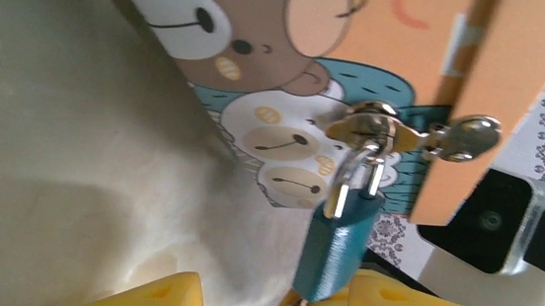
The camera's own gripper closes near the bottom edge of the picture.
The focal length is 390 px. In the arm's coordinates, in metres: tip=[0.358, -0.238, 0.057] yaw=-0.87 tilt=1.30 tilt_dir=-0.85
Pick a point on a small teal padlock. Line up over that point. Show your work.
Small teal padlock: at (341, 225)
Going straight down, the gripper lands at: (133, 262)
Error right in the picture ≈ 0.012 m
Error up in the picture ≈ 0.015 m
Picture right, in the arm's axes = (cos(yaw), sin(yaw)) = (cos(-0.87), sin(-0.87)) = (0.645, -0.764)
Picture up, in the arm's axes = (-sin(yaw), cos(yaw)) = (0.764, 0.645)
Move = error right · picture right + error up · picture up = 0.012 · (0.645, -0.764) + 0.015 · (0.764, 0.645) = (0.019, 0.001) m
New position = tip + move = (0.358, -0.238) + (0.019, 0.001) = (0.377, -0.237) m
Length of the move = √(0.019² + 0.001²) = 0.019 m
Already lined up (within 0.02 m)? 0.019 < 0.02, so yes
